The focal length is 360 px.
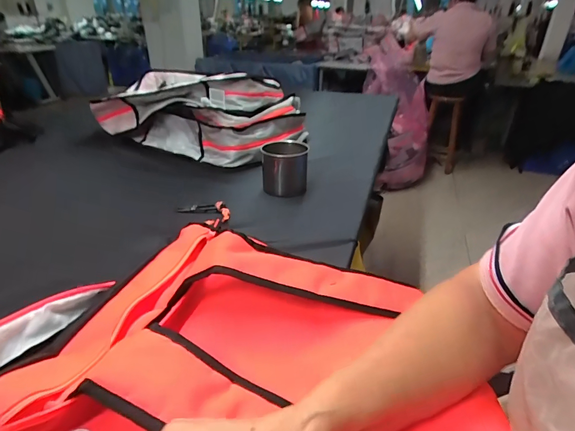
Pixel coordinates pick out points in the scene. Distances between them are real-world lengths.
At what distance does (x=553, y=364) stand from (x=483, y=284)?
0.14 metres

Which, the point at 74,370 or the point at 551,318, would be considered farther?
the point at 74,370

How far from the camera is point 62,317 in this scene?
401mm

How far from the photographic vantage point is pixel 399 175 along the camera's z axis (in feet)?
7.97

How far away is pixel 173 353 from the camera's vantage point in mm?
321

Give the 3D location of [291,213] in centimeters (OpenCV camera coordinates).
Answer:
(0.8, -0.4, 77.0)

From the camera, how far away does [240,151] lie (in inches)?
33.62

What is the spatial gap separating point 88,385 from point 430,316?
0.29m

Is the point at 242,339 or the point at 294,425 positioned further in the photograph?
the point at 242,339

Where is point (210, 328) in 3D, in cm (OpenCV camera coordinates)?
(-8.8, 13.0, 41.1)

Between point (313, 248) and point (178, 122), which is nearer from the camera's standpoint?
point (313, 248)

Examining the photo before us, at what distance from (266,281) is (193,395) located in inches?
5.28

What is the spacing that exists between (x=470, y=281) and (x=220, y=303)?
0.885 feet

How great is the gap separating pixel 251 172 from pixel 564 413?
755mm

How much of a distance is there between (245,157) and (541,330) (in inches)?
29.57

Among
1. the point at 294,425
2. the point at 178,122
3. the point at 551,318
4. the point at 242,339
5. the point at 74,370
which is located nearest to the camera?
the point at 551,318

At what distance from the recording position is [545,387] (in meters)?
0.18

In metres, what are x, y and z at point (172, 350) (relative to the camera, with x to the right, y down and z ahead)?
(-0.104, 0.122, 0.324)

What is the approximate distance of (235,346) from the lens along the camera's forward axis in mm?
401

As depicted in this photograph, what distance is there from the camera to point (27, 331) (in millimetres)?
369

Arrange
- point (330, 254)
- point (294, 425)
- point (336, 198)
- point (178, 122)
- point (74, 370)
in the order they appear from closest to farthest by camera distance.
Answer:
point (294, 425) < point (74, 370) < point (330, 254) < point (336, 198) < point (178, 122)

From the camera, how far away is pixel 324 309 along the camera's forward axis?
40.6 cm

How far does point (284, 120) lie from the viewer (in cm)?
98.3
